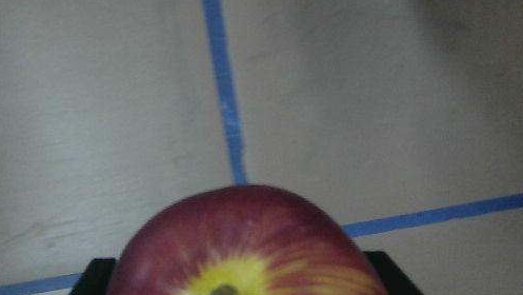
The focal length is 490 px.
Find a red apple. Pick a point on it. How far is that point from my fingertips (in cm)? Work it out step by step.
Where the fingertips would meet: at (234, 271), depth: about 16.0 cm
Red apple: at (240, 266), depth: about 12.4 cm
Forward = object depth - fingertip depth = 12.4 - 16.0 = -3.6 cm
Right of the fingertips: about -0.1 cm
Down from the fingertips: about -1.4 cm
Straight-line distance = sqrt(forward^2 + right^2 + down^2) = sqrt((-3.6)^2 + (-0.1)^2 + (-1.4)^2) = 3.9 cm
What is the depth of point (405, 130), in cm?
28.0
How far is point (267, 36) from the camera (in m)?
0.262
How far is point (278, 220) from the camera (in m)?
0.128
